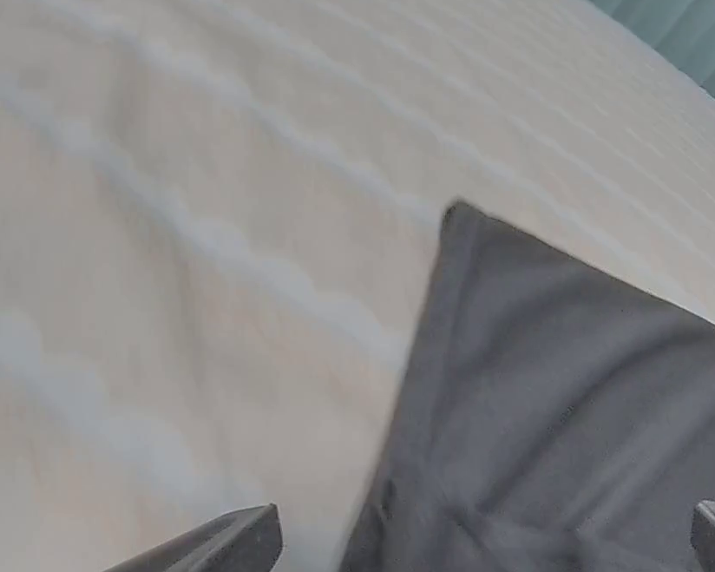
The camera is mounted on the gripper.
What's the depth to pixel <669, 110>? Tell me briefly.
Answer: 55.2 cm from the camera.
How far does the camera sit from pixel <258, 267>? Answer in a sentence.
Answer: The camera is 17.0 cm from pixel <258, 267>.
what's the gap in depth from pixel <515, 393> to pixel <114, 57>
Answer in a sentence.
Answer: It's 5.2 cm farther away.
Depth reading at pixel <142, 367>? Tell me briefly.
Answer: About 13.6 cm.
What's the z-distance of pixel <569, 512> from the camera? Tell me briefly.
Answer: 13.8 cm, roughly.
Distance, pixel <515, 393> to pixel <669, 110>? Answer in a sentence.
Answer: They're about 64.5 cm apart.
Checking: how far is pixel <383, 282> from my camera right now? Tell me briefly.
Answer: Looks like 18.4 cm.
